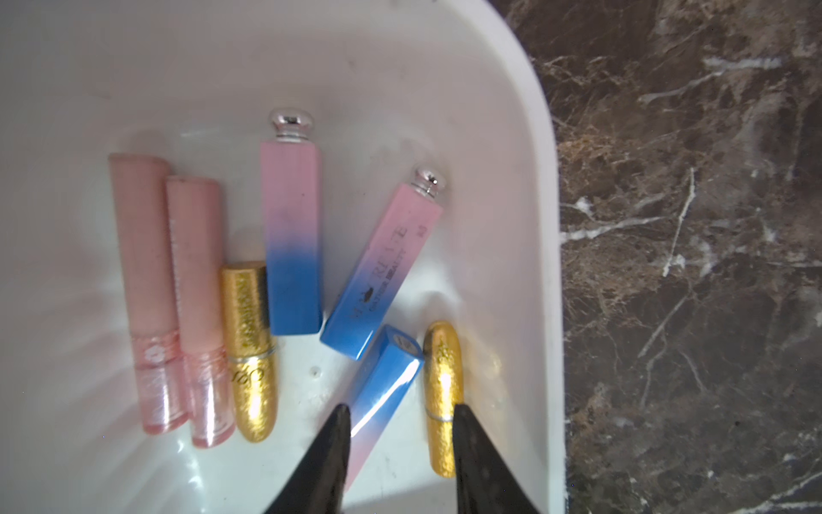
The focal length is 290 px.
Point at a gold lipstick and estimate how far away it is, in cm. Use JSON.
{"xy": [444, 400], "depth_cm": 13.1}
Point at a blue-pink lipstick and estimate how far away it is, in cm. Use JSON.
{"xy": [387, 387], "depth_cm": 12.4}
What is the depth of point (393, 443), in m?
0.153
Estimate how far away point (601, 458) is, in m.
0.181
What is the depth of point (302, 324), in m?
0.114
